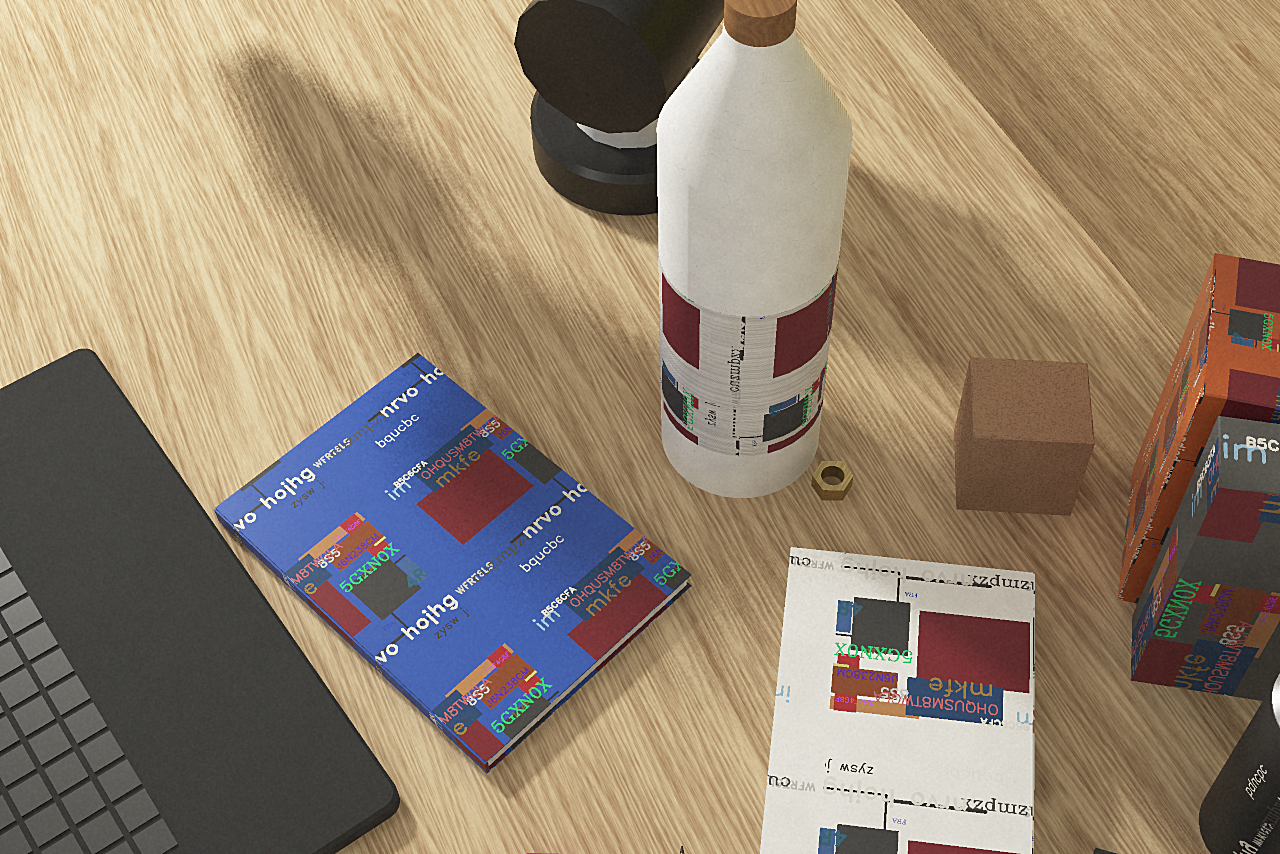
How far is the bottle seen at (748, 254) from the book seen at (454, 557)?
Best guess: 243 millimetres.
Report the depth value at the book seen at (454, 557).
That's 902 millimetres.
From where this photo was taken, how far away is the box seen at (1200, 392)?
Approximately 751 millimetres.
